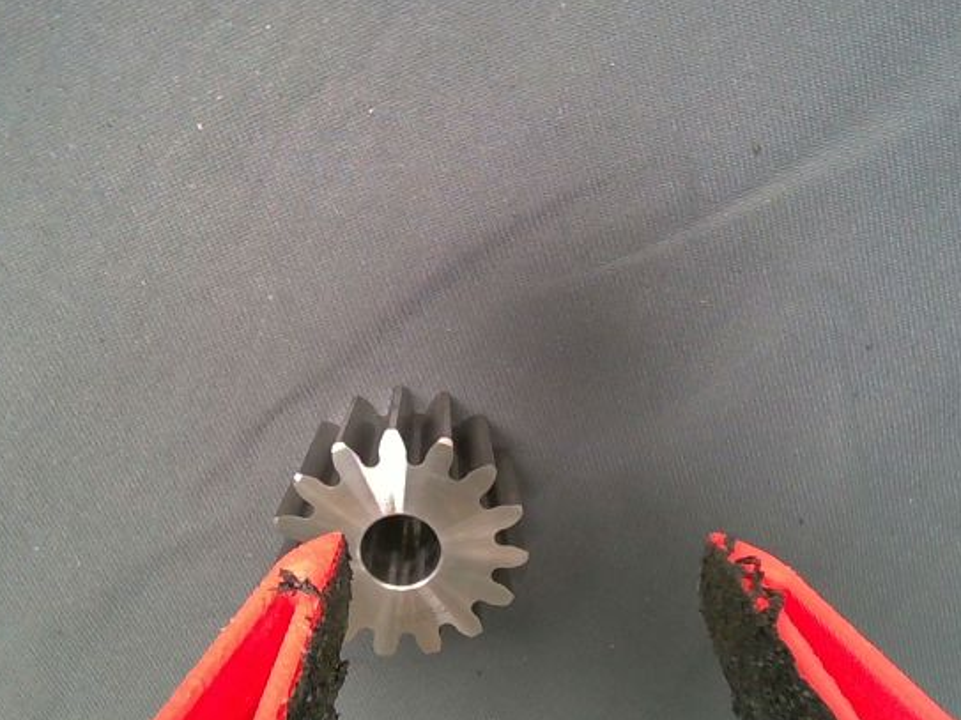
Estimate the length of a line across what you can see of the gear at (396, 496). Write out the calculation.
Actual span ≈ 4.9 cm
Opposite edges: (347, 421), (481, 624)
Span in the image = √((481 − 347)² + (624 − 421)²) = 243 px
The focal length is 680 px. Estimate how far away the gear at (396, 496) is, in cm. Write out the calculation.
Distance = focal length × actual span / span in the image = 680 × 4.9 / 243 = 13.7 cm
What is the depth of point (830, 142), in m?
0.139
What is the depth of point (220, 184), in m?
0.139
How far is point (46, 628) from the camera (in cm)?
16.9
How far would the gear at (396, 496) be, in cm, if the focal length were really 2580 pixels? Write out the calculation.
Distance = focal length × actual span / span in the image = 2580 × 4.9 / 243 = 52.0 cm
